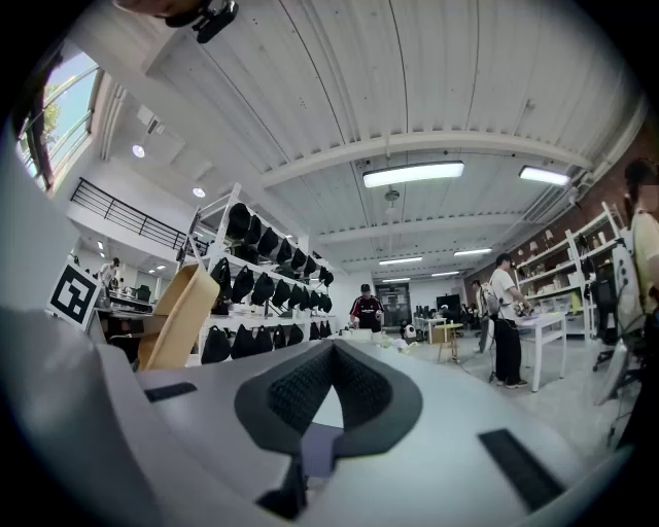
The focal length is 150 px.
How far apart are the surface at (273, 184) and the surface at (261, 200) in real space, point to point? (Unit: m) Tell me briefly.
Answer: Around 0.27m.
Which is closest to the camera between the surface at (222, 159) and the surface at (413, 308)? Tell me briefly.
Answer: Looks like the surface at (222, 159).
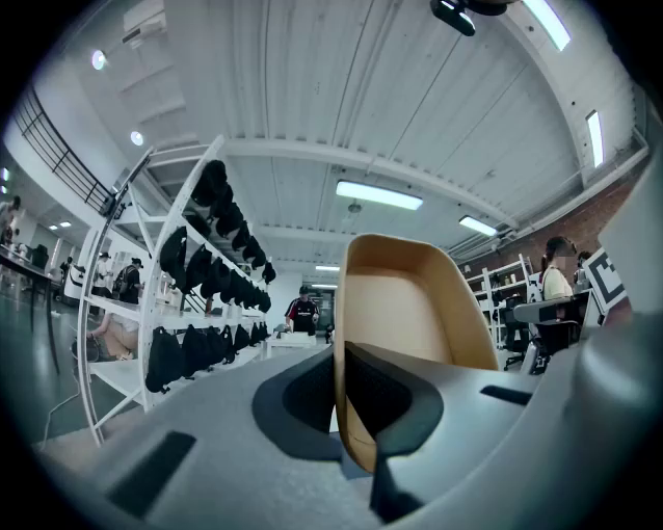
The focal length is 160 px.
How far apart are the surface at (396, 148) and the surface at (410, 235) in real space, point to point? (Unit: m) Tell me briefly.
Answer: Around 2.28m.
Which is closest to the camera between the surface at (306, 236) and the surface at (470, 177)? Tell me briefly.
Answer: Looks like the surface at (470, 177).
